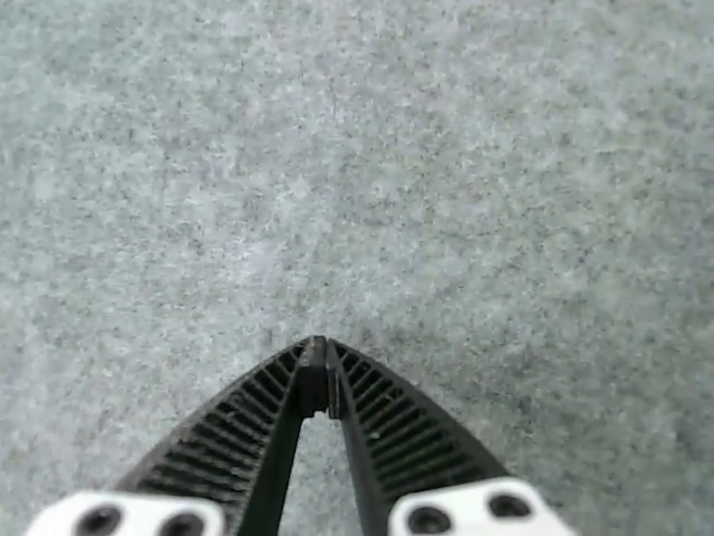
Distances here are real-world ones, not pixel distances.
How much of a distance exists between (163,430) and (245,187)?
7.3 centimetres

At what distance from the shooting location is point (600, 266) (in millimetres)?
129

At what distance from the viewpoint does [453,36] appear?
14.0 cm

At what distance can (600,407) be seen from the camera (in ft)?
0.41

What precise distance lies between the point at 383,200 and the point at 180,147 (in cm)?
6.2

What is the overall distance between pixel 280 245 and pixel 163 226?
0.04 metres

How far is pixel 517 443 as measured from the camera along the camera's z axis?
12.9cm

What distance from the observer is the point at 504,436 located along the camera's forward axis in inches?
5.10

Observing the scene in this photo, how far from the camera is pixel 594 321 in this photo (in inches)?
5.05

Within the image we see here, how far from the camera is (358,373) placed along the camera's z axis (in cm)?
10.9

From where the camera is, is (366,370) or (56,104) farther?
(56,104)

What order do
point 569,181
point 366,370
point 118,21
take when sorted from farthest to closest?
point 118,21, point 569,181, point 366,370

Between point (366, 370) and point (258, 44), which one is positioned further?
point (258, 44)

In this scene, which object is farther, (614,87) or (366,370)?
(614,87)

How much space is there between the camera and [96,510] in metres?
0.07

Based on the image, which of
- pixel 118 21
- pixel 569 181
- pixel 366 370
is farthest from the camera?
pixel 118 21

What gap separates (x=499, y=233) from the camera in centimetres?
13.4

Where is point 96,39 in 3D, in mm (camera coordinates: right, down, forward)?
(-78, -69, 159)

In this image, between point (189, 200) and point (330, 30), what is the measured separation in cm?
6.4

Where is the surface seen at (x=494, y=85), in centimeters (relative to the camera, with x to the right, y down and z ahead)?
(4.0, -4.7, 13.7)

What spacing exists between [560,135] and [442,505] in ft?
0.33

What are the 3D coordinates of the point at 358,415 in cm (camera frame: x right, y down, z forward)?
(0.2, 2.8, 9.4)

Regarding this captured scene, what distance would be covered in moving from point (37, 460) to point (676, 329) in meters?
0.18
